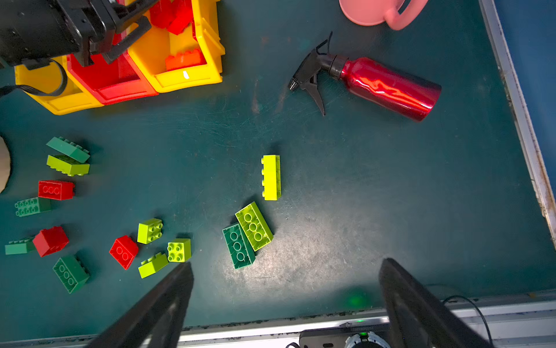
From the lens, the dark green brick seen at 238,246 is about 32.0 cm away.
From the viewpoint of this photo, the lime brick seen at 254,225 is 31.6 cm away.
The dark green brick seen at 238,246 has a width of 3.8 cm.
